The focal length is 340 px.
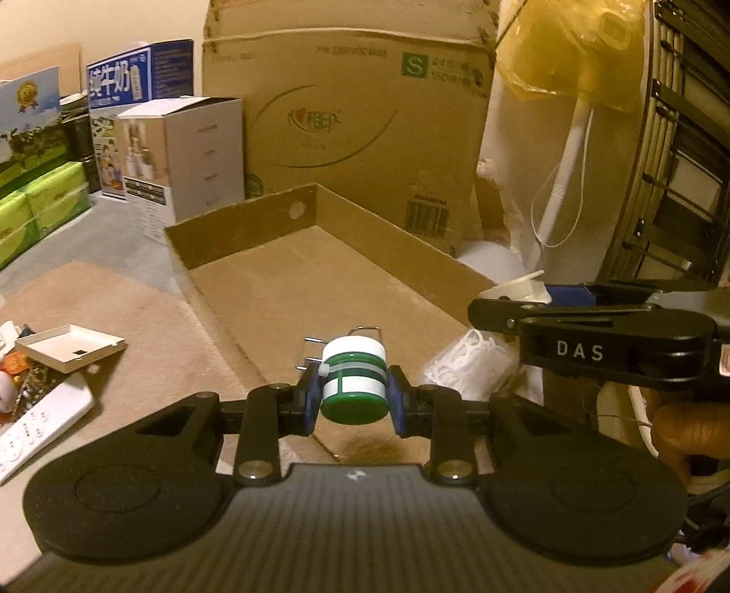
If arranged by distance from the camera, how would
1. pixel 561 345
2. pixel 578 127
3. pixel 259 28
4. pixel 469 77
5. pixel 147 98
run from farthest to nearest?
pixel 578 127, pixel 147 98, pixel 259 28, pixel 469 77, pixel 561 345

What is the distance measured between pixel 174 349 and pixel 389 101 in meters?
0.346

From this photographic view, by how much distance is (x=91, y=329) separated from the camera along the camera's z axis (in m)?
0.277

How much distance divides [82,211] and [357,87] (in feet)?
1.755

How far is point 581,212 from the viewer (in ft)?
2.384

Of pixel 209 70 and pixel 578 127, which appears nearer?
pixel 209 70

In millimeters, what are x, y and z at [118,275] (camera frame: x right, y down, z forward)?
(-298, -17, 351)

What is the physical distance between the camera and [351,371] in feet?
0.456

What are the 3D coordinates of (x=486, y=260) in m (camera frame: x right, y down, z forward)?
(0.179, -0.040, 0.447)

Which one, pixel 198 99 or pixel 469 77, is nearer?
pixel 469 77

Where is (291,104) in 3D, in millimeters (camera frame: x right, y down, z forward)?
(-83, -234, 382)

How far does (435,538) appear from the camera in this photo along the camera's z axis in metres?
0.042

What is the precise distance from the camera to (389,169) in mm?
396

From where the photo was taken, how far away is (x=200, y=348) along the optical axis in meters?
0.285

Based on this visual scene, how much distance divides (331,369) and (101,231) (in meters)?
0.504

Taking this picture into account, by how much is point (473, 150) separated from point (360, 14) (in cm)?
20.8

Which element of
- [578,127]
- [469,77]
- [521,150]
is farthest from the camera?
[521,150]

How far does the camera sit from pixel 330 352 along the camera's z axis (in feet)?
0.497

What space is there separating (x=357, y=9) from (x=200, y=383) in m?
0.420

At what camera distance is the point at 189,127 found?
13.05 inches

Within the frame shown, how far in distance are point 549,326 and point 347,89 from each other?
1.151 feet

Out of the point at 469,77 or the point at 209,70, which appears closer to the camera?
the point at 469,77

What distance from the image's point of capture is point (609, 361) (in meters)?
0.097
